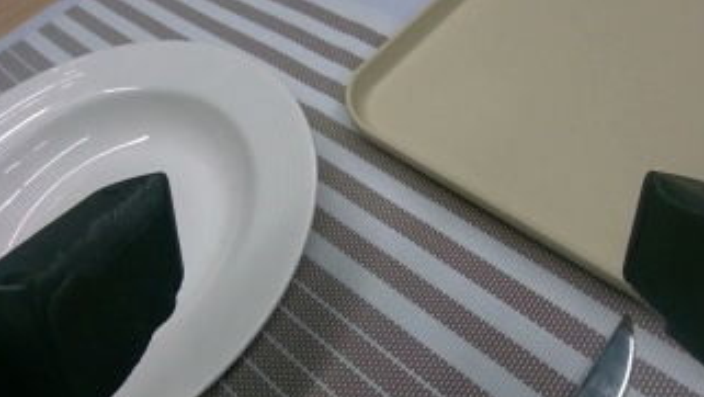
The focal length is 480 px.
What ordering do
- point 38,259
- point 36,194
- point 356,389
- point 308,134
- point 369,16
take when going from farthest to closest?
point 369,16 → point 36,194 → point 308,134 → point 356,389 → point 38,259

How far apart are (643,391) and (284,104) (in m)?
0.188

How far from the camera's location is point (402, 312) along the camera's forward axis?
7.75 inches

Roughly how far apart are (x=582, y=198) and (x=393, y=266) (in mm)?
90

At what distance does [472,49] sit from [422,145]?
7.5cm

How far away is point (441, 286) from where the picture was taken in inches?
7.90

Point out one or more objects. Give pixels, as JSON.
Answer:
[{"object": "plate", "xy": [110, 176]}]

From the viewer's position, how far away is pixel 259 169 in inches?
8.48

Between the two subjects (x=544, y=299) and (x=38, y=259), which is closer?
(x=38, y=259)

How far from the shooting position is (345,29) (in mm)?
302

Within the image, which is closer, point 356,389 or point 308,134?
point 356,389

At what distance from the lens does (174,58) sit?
0.850ft

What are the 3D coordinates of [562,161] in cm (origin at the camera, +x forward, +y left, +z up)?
(22.2, -10.0, 1.8)

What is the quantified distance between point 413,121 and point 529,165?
0.207 ft

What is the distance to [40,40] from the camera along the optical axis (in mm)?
344

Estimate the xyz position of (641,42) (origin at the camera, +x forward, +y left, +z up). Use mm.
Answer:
(255, -159, 85)

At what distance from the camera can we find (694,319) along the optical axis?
7.4 cm

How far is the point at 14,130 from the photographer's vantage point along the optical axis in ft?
0.850
